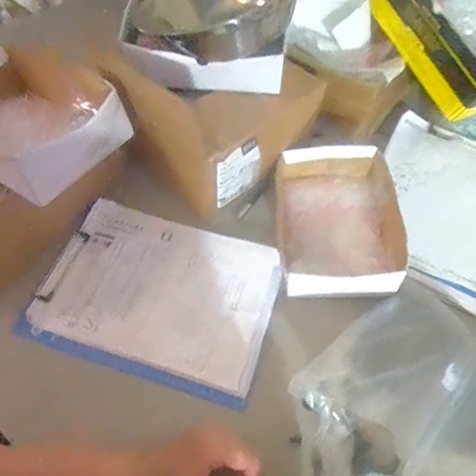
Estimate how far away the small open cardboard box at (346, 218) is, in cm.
61.4
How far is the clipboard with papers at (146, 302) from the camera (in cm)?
56.9
